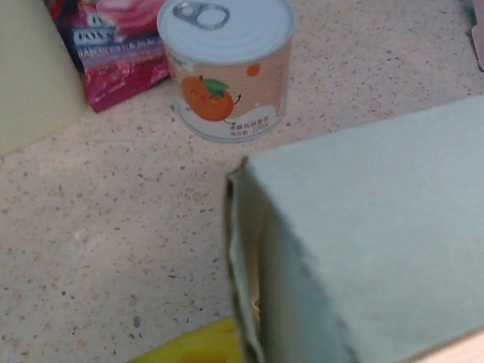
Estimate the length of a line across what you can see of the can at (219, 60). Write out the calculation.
Real size ≈ 6.6 cm
Edges: (168, 60), (289, 60)
Size in the image = 289 - 168 = 121 px
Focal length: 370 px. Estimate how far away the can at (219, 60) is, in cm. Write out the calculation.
Distance = focal length · real size / size in the image = 370 · 6.6 / 121 = 20.2 cm
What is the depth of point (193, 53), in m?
0.184
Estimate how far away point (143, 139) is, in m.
0.233
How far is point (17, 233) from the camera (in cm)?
19.8
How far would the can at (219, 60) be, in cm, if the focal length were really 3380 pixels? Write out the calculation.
Distance = focal length · real size / size in the image = 3380 · 6.6 / 121 = 184.4 cm
